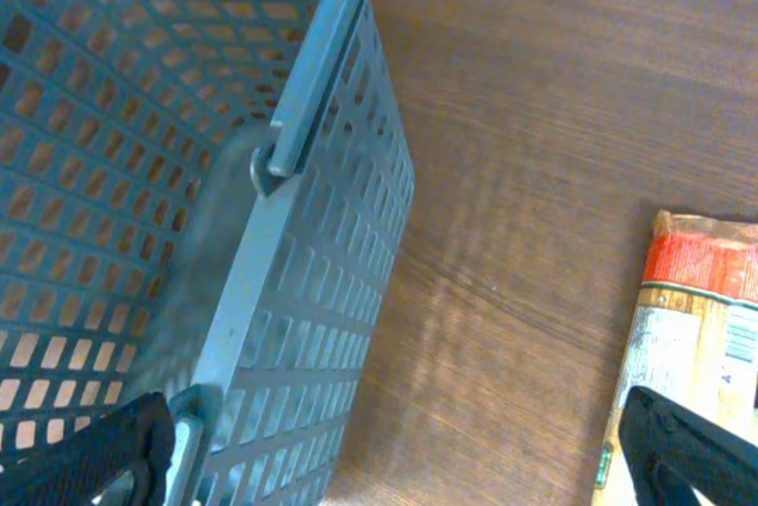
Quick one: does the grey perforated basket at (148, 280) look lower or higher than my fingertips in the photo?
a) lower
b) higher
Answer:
b
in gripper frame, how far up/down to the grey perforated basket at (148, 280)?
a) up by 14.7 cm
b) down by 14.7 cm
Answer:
b
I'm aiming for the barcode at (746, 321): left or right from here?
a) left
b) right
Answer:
b
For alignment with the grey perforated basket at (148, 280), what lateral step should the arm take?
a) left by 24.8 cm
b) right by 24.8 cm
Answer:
a
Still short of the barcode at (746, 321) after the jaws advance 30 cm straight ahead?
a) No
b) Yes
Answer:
a
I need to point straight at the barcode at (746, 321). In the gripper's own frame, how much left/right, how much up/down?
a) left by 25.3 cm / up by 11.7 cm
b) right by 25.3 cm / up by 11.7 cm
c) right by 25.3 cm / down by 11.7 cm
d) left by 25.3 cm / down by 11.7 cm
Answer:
c
